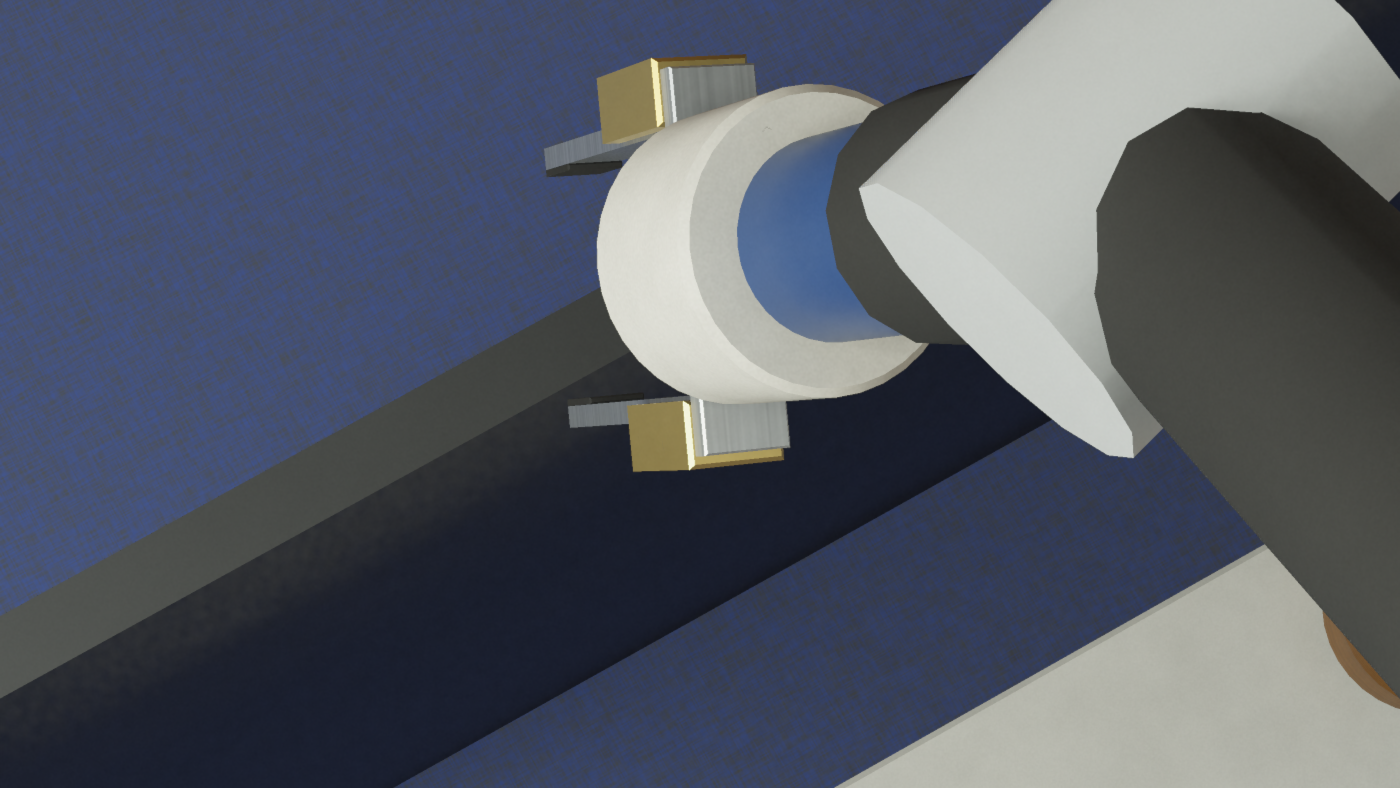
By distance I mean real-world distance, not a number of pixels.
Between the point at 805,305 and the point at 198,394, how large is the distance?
1285 millimetres

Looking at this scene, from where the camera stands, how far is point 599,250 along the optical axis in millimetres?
629

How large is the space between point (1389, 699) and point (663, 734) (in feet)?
2.61

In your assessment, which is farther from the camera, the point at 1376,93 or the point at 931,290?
the point at 931,290

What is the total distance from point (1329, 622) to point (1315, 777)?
0.06m

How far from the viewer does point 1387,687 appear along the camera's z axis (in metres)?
1.02

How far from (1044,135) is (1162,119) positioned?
0.02 metres

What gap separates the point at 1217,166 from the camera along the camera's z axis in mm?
446

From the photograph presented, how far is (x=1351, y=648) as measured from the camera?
1026 mm

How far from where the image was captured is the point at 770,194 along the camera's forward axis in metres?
0.58

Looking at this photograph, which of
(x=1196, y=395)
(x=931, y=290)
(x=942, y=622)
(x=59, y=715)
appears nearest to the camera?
(x=1196, y=395)

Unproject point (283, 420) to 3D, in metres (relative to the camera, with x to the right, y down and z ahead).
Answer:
(-0.259, 0.016, 1.813)

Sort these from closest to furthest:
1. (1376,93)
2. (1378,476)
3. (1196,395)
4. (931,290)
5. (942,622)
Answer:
(1378,476)
(1196,395)
(1376,93)
(931,290)
(942,622)

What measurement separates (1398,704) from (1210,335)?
647mm

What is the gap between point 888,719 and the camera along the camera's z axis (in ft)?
5.84

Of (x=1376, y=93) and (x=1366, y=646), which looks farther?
(x=1376, y=93)

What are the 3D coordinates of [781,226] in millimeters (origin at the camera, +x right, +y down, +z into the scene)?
(16, -33, 570)

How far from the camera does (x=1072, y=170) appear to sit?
0.46m

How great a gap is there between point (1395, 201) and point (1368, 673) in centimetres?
67.8

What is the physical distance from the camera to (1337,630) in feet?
3.40

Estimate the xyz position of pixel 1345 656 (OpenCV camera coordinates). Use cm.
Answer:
(23.0, 9.3, 103.9)

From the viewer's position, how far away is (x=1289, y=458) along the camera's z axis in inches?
16.07

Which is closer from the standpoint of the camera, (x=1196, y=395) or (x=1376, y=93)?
(x=1196, y=395)
